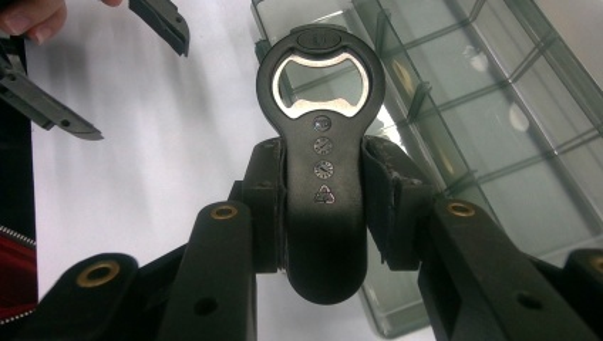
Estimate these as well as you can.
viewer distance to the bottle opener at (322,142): 91 millimetres
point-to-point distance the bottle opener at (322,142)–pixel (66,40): 283 millimetres
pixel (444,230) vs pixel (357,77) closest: Pixel (444,230)
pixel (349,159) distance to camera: 90 millimetres
